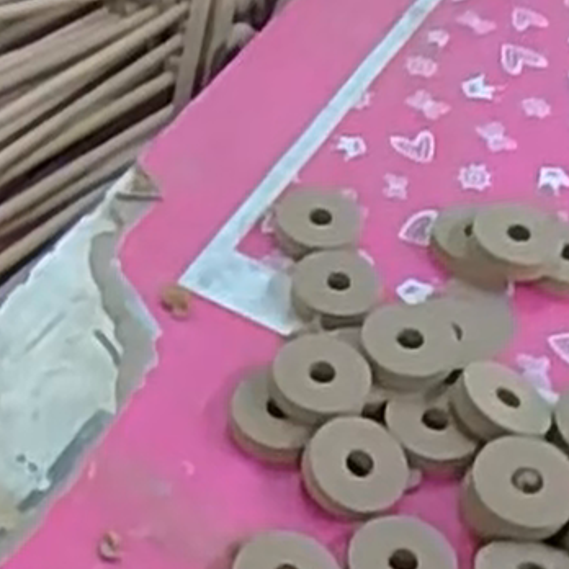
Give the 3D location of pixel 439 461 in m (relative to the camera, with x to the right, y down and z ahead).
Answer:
(0.053, 0.062, 0.457)

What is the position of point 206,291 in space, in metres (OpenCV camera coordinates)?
(-0.031, 0.003, 0.511)

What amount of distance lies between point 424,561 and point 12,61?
0.537 meters

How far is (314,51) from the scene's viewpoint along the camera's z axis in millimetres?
604

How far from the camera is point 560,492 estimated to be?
0.438 meters

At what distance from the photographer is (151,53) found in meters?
0.871

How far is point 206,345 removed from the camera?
1.605 ft

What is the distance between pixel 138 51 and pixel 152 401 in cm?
45.4

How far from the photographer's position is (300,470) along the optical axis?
452 millimetres

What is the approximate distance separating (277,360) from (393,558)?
0.282ft

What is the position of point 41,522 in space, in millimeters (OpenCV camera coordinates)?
(-82, 80, 428)

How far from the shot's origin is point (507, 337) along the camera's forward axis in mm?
496

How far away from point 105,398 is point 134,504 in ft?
0.154

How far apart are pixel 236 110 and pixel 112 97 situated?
11.51 inches

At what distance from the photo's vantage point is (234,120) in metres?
0.563

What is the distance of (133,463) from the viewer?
450 mm

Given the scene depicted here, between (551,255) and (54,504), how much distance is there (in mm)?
220

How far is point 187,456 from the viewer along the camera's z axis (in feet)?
1.489
